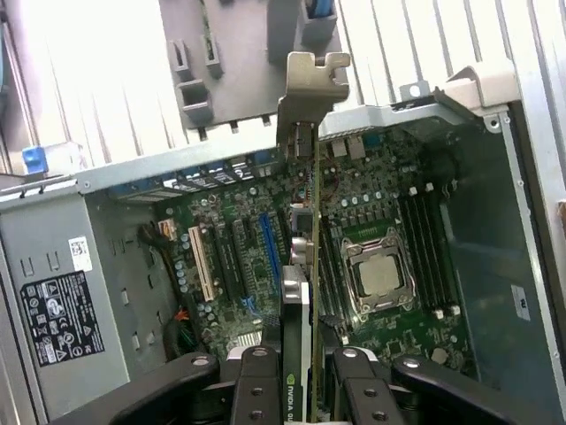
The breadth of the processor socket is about 76 mm.
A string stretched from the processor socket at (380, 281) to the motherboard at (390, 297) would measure 23 mm.
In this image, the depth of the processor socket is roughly 408 mm.
